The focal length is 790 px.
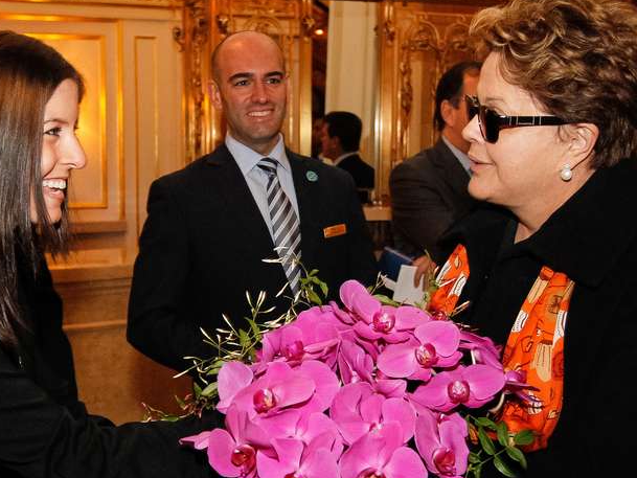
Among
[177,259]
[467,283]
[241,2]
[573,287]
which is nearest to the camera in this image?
[573,287]

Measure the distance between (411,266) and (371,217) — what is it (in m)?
2.91

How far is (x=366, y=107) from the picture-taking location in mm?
6174

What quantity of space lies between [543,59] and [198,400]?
3.11ft

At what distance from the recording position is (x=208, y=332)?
2541mm

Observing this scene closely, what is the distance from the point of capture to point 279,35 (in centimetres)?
603

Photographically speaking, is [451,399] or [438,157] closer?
[451,399]

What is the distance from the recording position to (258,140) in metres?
2.78

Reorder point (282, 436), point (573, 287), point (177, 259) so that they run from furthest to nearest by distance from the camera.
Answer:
point (177, 259), point (573, 287), point (282, 436)

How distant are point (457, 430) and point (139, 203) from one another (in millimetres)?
5472

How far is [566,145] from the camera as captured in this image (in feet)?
5.43

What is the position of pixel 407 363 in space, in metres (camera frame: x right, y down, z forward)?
(0.14, 0.19, 1.23)

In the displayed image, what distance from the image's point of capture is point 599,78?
1586 millimetres

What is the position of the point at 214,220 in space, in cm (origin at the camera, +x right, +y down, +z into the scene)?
(-34, -6, 258)

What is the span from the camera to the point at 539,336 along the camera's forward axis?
60.9 inches

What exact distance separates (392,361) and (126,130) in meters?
5.46

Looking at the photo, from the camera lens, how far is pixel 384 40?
6.10 meters

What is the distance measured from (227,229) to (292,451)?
1.52 meters

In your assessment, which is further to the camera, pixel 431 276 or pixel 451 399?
pixel 431 276

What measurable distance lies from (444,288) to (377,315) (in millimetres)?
660

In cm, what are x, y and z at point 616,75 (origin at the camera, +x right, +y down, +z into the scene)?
(59, -32, 158)

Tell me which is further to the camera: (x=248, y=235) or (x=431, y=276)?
(x=248, y=235)

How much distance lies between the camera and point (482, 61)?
1.81m
